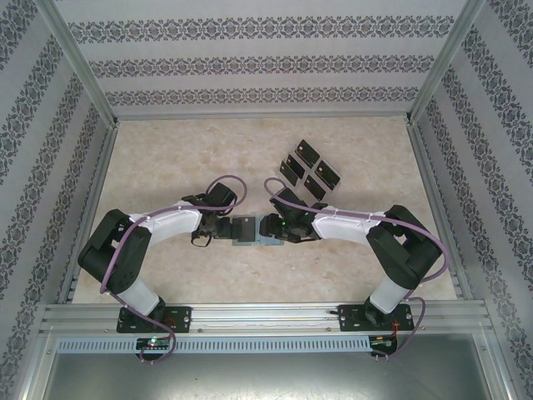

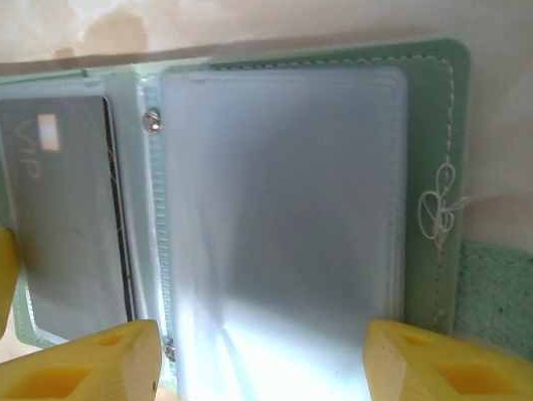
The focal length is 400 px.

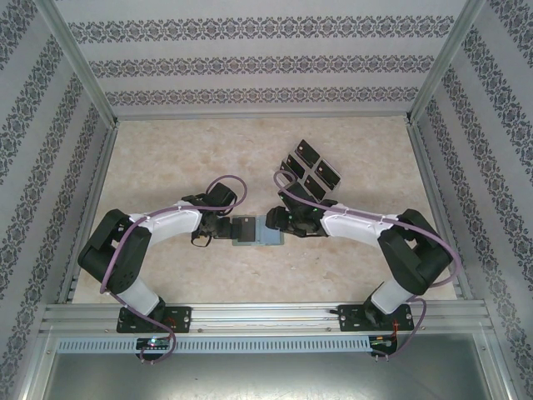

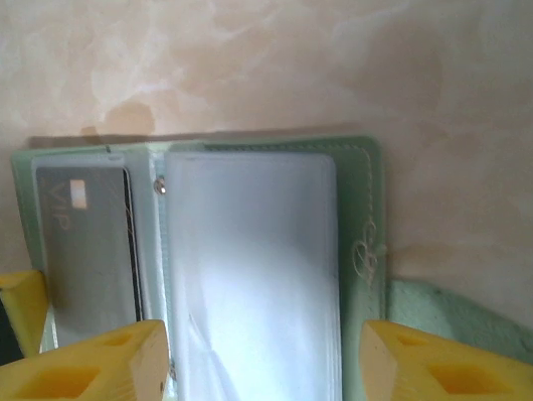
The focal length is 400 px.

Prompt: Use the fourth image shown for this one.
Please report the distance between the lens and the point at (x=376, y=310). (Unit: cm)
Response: 11.8 cm.

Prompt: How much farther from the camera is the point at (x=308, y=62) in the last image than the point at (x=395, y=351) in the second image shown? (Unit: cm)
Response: 4.0 cm.

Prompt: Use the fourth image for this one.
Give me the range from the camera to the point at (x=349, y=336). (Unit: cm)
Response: 12.3 cm.

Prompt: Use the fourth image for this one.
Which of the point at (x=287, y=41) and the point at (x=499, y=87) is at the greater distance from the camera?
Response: The point at (x=287, y=41).

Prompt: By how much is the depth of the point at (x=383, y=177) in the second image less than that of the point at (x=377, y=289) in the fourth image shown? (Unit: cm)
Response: 3.1 cm.

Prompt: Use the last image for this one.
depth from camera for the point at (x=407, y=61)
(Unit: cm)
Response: 10.4 cm.

